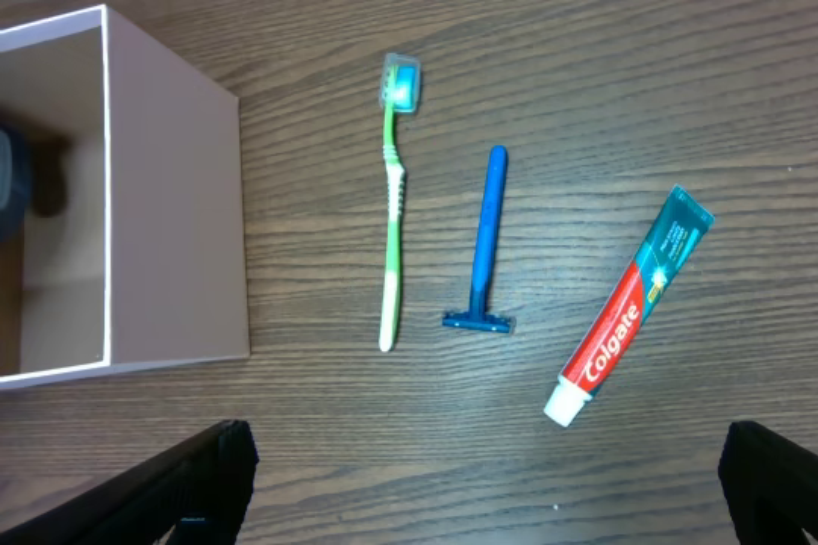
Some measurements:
1. If the slanted toothpaste tube at pixel <682, 224> were knocked directly away from the green toothbrush at pixel <399, 97>, would it slide toward the right or left edge of the picture?
right
2. To nest the green toothbrush at pixel <399, 97> onto the slanted toothpaste tube at pixel <682, 224>, which horizontal direction must the green toothbrush at pixel <399, 97> move as the camera sees it: right or left?
right
